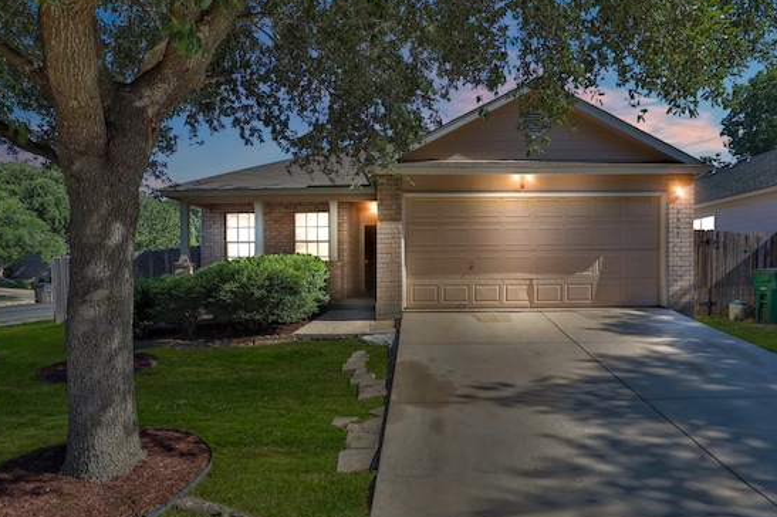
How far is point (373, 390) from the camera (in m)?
6.623
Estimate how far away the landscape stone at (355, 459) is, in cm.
442.6
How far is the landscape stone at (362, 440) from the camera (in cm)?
492.2
